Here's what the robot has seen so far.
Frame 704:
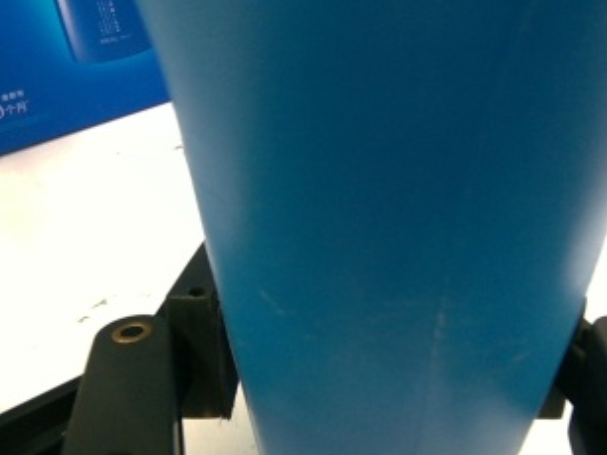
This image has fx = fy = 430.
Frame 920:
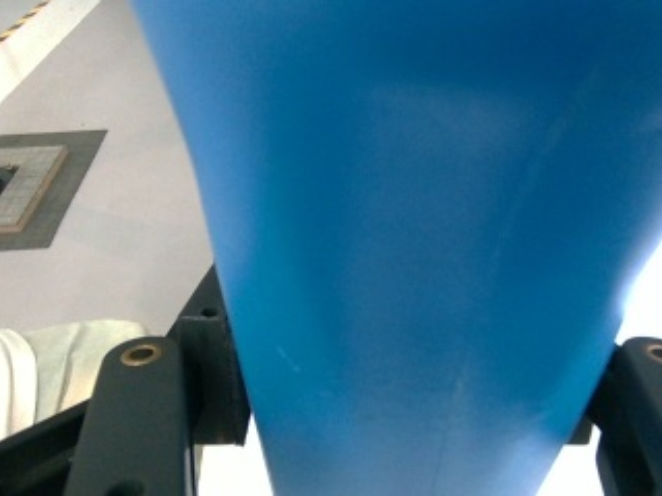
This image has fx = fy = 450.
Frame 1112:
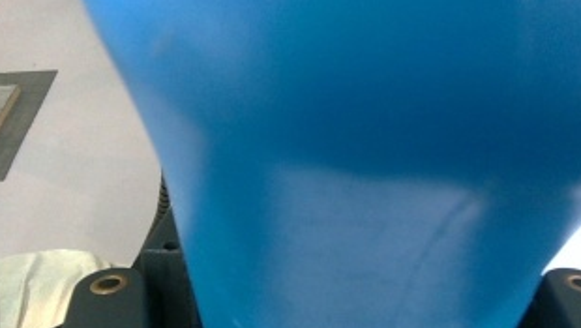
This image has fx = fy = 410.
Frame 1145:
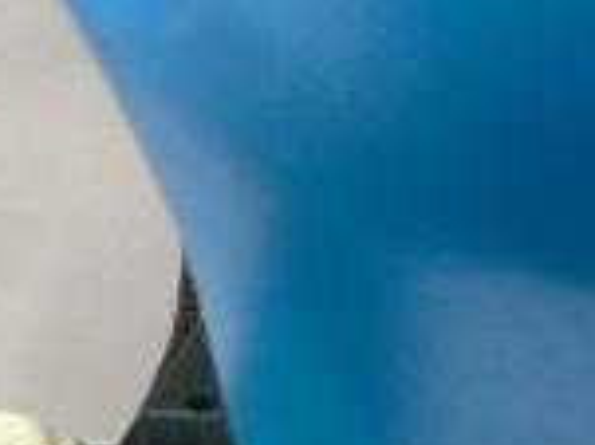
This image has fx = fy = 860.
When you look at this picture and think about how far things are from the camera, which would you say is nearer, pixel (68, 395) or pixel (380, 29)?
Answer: Pixel (380, 29).
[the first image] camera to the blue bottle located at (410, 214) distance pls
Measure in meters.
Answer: 0.043 m.
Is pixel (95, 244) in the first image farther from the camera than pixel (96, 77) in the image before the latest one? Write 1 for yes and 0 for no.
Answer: 0
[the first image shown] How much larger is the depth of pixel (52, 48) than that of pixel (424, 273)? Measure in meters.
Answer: 0.256 m.
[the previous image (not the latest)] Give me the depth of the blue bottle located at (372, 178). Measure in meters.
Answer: 0.042 m.
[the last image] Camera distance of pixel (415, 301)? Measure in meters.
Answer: 0.044 m.
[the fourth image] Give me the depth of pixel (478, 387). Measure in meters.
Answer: 0.046 m.
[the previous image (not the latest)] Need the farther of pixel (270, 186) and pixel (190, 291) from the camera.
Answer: Pixel (190, 291).
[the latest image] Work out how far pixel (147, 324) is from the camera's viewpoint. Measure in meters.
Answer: 0.636 m.
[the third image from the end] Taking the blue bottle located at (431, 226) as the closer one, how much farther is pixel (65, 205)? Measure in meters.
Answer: 0.691 m.
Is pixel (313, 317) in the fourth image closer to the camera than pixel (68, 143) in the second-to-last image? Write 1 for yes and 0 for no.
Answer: 1
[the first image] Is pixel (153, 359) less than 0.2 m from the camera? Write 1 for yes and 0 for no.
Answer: 1
